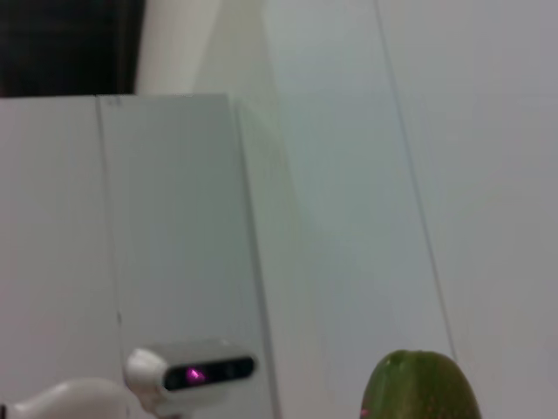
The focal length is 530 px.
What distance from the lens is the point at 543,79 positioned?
0.432 metres

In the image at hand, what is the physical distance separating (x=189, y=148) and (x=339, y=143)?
20.31 inches

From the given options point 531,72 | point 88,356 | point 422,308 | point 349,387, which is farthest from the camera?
point 88,356

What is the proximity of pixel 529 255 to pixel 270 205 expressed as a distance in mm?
628

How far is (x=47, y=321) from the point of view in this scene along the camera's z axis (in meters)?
1.023

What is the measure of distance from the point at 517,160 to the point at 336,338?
45.6cm

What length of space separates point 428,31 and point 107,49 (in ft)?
10.797

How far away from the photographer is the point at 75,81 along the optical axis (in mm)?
3645

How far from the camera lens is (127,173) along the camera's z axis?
113.3 cm

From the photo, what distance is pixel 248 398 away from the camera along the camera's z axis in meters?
1.078

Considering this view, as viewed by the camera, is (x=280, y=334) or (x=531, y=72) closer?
(x=531, y=72)

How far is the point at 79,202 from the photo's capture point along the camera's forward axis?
1.094 meters

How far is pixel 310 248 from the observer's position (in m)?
0.885

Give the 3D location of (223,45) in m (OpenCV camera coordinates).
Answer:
(-0.143, -0.384, 1.232)

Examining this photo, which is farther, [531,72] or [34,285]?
[34,285]

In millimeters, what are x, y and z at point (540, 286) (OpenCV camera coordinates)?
(220, 65, 459)

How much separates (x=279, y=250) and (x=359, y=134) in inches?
14.91

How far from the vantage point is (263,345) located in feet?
3.631

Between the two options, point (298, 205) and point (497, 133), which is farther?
point (298, 205)

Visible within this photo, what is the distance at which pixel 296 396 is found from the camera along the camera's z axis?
1.007 metres

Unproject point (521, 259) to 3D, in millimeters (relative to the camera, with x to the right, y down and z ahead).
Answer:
(211, 43, 475)

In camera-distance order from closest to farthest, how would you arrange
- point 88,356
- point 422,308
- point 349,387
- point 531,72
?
point 531,72
point 422,308
point 349,387
point 88,356

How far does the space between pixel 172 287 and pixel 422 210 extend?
64.8 centimetres
